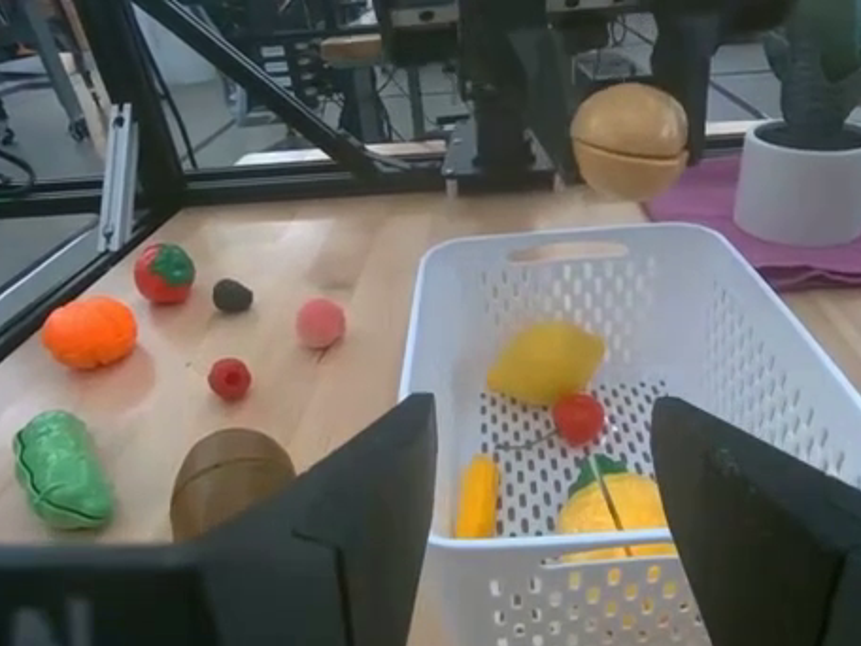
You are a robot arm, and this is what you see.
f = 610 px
I want to know how far the lemon at x=546, y=359 is from the camera. In inches, please. No need to be exact. Just the number. 12
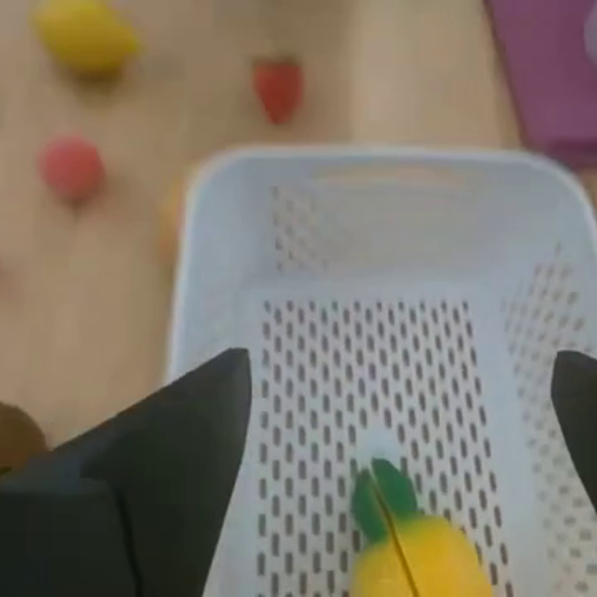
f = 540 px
I want to know how far the green leaf at x=395, y=491 is from the camera. In inches, please. No need to be exact. Just the number. 8
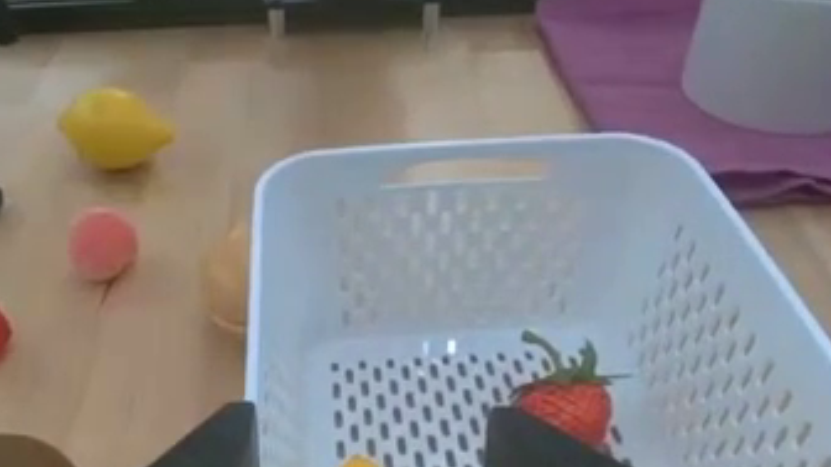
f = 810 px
I want to know how far the tupperware at x=800, y=416 is from the camera. In inches, please. No need to be exact. Just the number. 9
